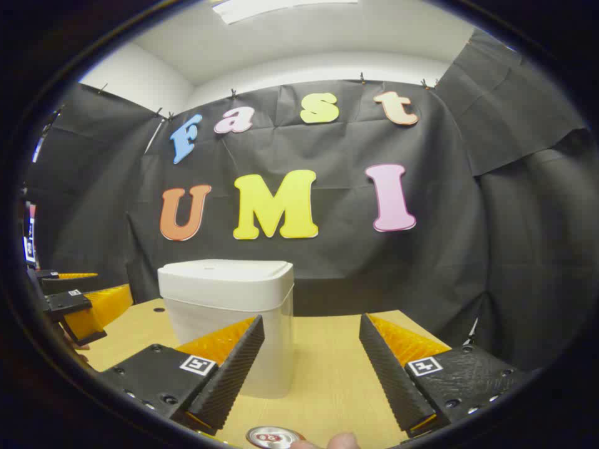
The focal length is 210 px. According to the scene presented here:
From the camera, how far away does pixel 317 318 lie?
682 mm

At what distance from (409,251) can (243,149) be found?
2.940 feet

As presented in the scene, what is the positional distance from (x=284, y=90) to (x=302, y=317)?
133.1 cm

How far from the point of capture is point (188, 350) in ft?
0.259

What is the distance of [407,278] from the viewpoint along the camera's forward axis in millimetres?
664

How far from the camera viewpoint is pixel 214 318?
219 millimetres

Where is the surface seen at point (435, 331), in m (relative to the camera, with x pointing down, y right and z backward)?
(0.532, 0.589, -0.594)

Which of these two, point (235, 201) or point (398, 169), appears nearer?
point (398, 169)

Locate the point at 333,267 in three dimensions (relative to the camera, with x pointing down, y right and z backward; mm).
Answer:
(182, 127, -722)

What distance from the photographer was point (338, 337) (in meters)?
0.513

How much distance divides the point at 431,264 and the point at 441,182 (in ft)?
1.267

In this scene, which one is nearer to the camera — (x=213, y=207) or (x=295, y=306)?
(x=295, y=306)

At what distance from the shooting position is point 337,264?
0.720 m

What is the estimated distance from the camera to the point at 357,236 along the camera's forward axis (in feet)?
2.344

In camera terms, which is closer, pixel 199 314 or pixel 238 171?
pixel 199 314

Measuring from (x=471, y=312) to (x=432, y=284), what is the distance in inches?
12.28

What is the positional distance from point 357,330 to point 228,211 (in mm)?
746

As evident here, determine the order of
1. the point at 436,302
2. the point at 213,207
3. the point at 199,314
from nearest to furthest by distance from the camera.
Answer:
the point at 199,314, the point at 436,302, the point at 213,207

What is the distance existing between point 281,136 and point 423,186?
0.688 m

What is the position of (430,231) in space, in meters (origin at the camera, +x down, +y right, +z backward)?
(0.028, 0.510, -0.653)

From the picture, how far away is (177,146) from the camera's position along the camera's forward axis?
0.981 meters

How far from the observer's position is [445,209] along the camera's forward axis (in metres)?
0.640

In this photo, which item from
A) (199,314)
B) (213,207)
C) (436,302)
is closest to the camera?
(199,314)
